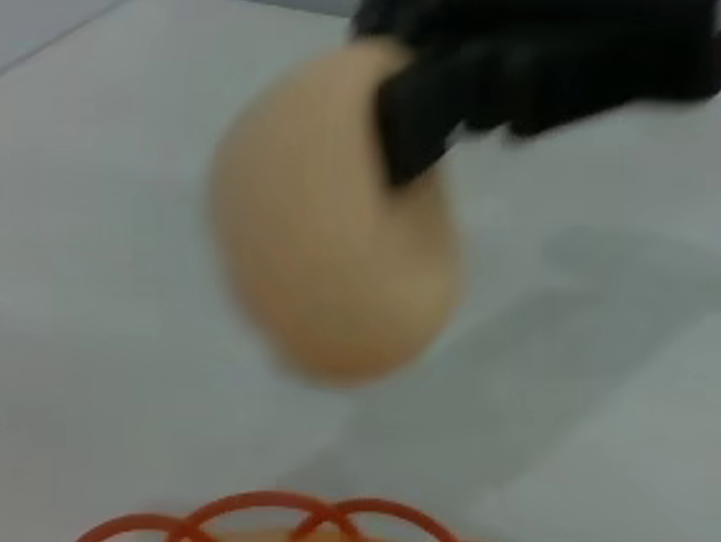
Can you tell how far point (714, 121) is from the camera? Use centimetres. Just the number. 83
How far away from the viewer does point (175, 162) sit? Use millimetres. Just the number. 708
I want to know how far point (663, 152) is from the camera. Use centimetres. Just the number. 78
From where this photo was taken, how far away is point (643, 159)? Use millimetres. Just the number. 772
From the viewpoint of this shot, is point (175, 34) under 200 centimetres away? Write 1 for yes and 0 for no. 1
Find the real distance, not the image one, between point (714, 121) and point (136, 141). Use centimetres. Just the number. 31
